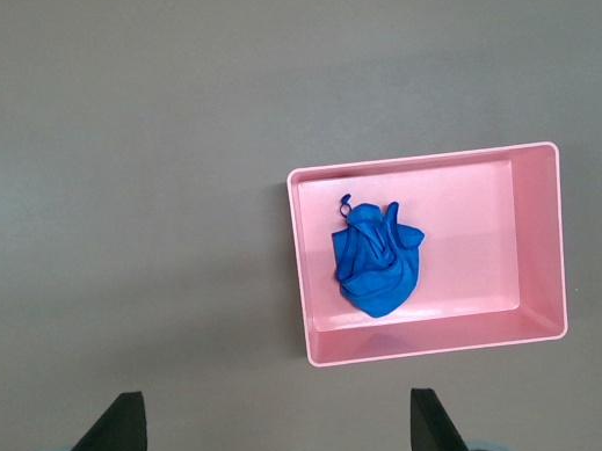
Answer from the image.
How much space is there between your fingertips and the blue cloth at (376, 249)?
(A) 5.5 cm (B) 44.6 cm (C) 11.1 cm (D) 22.3 cm
(B)
